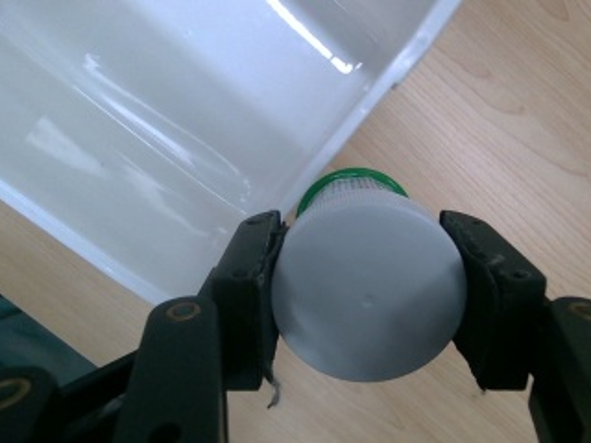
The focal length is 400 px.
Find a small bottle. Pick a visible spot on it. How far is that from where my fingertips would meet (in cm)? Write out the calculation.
Where the fingertips would meet: pixel (359, 244), depth ≈ 11.2 cm
Small bottle: pixel (370, 285), depth ≈ 8.3 cm
Ahead = object depth - fingertip depth = 8.3 - 11.2 = -2.9 cm
Right of the fingertips ≈ 0.0 cm
Down from the fingertips ≈ 0.7 cm
Straight-line distance = √(ahead² + right² + down²) = √((-2.9)² + 0.0² + 0.7²) = 3.0 cm
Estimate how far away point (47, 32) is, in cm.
25.4
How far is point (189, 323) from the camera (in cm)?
6.7
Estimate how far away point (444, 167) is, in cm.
27.3
